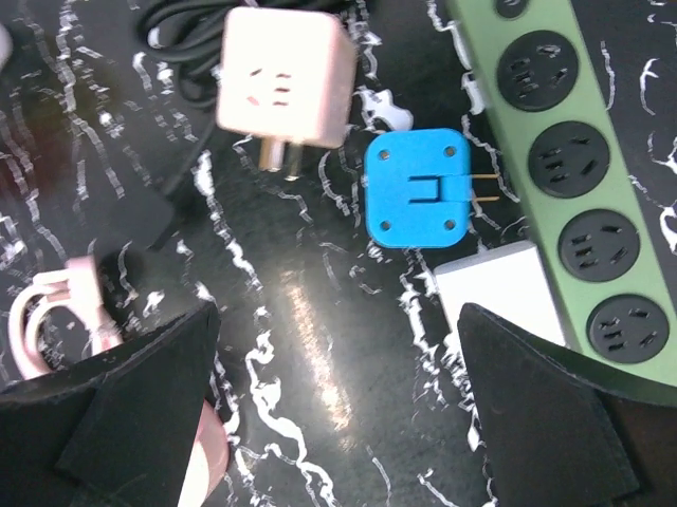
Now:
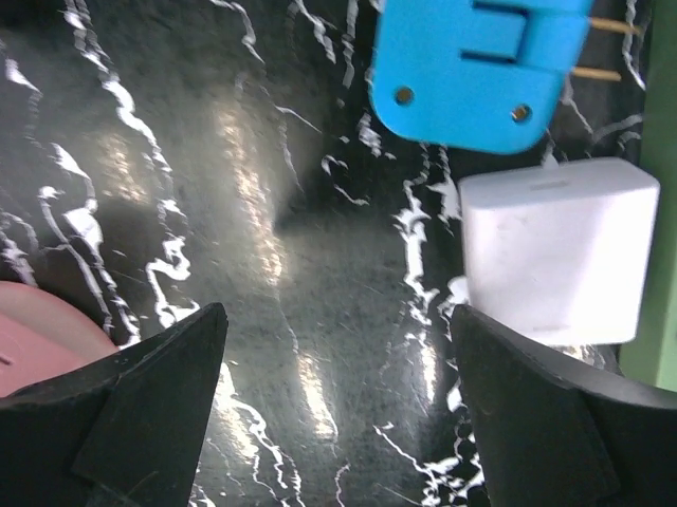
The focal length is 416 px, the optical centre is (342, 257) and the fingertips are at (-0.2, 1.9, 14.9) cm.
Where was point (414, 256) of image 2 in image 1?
[416, 323]
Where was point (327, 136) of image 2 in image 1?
[351, 255]
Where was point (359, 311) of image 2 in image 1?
[387, 369]
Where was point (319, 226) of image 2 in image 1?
[353, 311]
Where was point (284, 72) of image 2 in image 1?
[323, 224]
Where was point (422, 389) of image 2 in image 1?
[446, 432]
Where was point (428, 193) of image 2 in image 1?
[416, 281]
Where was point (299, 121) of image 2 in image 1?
[335, 248]
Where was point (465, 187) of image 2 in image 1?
[434, 271]
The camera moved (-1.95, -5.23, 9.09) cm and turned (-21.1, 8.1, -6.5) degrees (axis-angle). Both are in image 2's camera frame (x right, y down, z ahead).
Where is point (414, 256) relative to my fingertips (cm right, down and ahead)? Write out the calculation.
Match in image 1: (416, 323)
Lens distortion: small
Without the rotation = (416, 323) rotated by (21.1, -8.1, 6.5) degrees = (357, 173)
Shift in y = 173 − 256 = -83 px
Pixels from centre = 173 − 257 = -84 px
Depth = (focal length × move down − pixels from centre × move ahead) / shift = (416 × (-5.23) − (-84) × 9.09) / (-83) = (-2175.68 − (-763.56)) / (-83) = -1412.12 / (-83) = 17.0 cm
Right of the camera = (x − centre x) × depth / focal length = (414 − 342) × 17.0 / 416 = 2.9 cm
Down from the camera = (y − centre y) × depth / focal length = (256 − 257) × 17.0 / 416 = 0.0 cm
From the fingertips = (right, down, depth) − fingertips = (2.9, 0.0, 17.0) − (-0.2, 1.9, 14.9) = (3.1, -1.9, 2.1) cm
Between the fingers? no
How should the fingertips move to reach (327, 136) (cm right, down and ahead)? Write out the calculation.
Match in image 1: (351, 255)
Lens distortion: small
Without the rotation = (351, 255) rotated by (21.1, -8.1, 6.5) degrees = (299, 91)
Shift in y = 91 − 136 = -45 px
Pixels from centre = 91 − 257 = -166 px
Depth = (focal length × move down − pixels from centre × move ahead) / shift = (416 × (-5.23) − (-166) × 9.09) / (-45) = (-2175.68 − (-1508.94)) / (-45) = -666.74 / (-45) = 14.8 cm
Right of the camera = (x − centre x) × depth / focal length = (327 − 342) × 14.8 / 416 = -0.5 cm
Down from the camera = (y − centre y) × depth / focal length = (136 − 257) × 14.8 / 416 = -4.3 cm
From the fingertips = (right, down, depth) − fingertips = (-0.5, -4.3, 14.8) − (-0.2, 1.9, 14.9) = (-0.3, -6.2, -0.1) cm
Between the fingers? no
